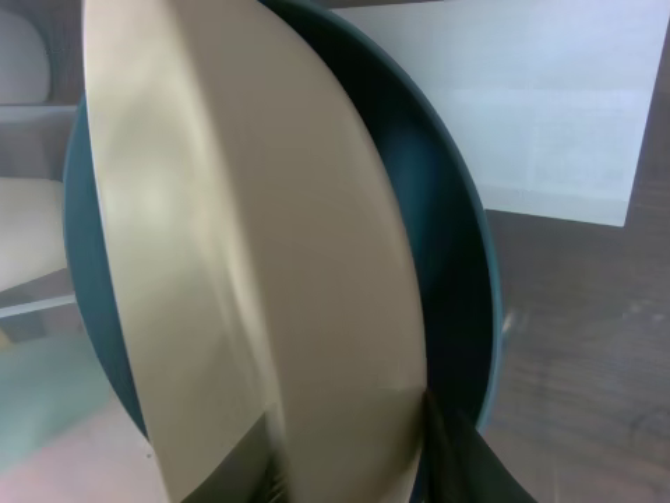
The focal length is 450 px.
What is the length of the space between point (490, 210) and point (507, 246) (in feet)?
0.049

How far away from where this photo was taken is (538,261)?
0.162 m

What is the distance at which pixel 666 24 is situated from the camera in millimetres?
129

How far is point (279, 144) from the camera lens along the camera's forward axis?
0.079 m

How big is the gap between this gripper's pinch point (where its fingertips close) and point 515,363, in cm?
10.5

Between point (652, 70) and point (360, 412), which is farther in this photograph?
point (652, 70)

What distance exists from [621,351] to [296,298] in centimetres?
13.6

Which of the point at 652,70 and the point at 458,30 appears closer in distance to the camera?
the point at 652,70

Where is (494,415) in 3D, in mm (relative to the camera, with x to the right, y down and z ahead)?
(66, 68, 184)

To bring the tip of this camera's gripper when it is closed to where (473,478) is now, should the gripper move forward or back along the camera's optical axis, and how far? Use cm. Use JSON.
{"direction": "back", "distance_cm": 3.5}

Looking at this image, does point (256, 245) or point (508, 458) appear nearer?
point (256, 245)

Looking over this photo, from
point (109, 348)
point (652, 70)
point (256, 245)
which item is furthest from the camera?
point (109, 348)

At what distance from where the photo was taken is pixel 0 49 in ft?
0.874

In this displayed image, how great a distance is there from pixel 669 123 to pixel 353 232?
11.7 centimetres

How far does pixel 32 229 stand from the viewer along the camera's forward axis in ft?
0.723

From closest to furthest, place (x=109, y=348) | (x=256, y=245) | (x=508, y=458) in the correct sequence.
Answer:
1. (x=256, y=245)
2. (x=508, y=458)
3. (x=109, y=348)

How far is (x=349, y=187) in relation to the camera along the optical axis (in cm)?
8.4

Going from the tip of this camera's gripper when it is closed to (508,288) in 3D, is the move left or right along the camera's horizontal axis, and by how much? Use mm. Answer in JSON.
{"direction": "right", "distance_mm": 63}

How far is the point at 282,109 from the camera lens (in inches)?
3.17

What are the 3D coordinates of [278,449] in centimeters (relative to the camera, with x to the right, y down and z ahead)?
(-0.9, 3.1, 7.1)

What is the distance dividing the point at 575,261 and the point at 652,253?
0.023m

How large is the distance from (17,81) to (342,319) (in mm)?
299

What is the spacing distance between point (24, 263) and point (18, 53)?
0.141 metres

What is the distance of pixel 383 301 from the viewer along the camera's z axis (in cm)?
8.4

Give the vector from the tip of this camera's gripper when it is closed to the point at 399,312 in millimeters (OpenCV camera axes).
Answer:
(9, -23, -9)

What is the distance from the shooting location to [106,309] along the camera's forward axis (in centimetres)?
22.2

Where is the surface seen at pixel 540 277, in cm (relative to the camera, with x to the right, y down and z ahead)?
(7.6, 0.9, 16.3)
